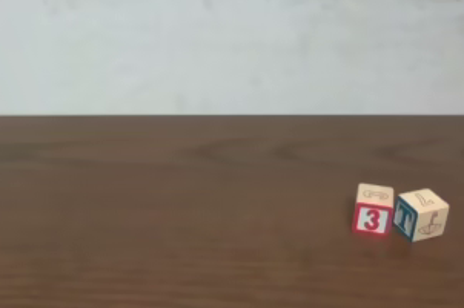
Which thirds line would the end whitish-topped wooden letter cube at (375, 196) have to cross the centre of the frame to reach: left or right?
Left
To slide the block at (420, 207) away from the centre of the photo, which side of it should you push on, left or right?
Left
